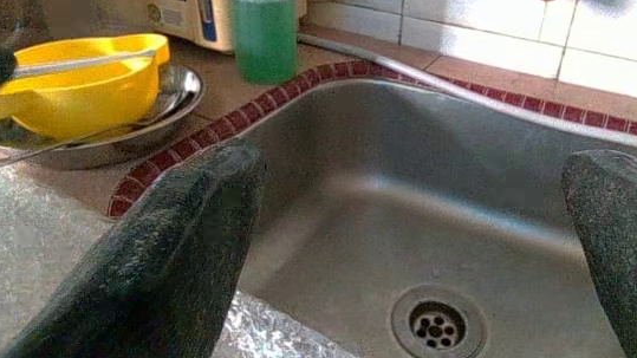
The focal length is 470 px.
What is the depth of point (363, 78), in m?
0.525
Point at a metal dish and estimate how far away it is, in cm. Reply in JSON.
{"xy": [182, 84], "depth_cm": 39.4}
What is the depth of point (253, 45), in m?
0.451
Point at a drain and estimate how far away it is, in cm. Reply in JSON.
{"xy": [437, 326], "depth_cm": 43.9}
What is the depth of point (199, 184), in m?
0.073
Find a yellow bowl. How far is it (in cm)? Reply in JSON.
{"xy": [80, 102], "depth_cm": 31.9}
